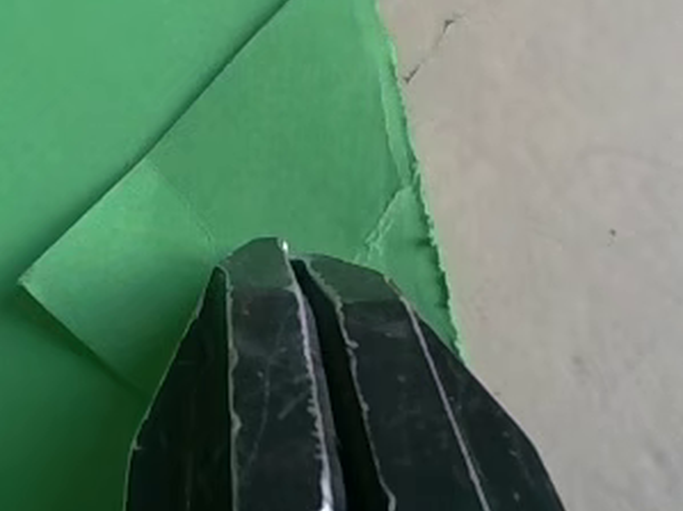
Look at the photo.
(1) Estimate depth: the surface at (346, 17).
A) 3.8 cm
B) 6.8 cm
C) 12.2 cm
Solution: C
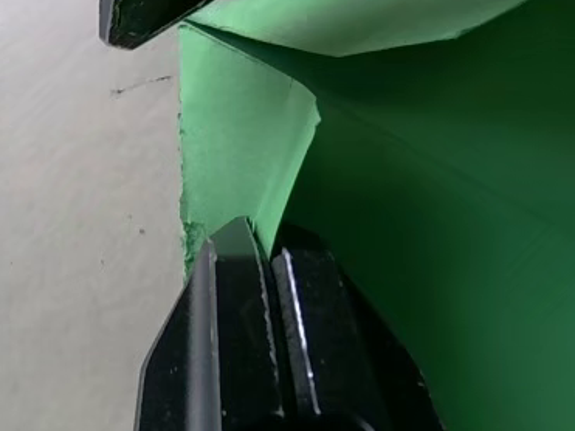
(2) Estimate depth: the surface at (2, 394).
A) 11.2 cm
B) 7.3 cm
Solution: A
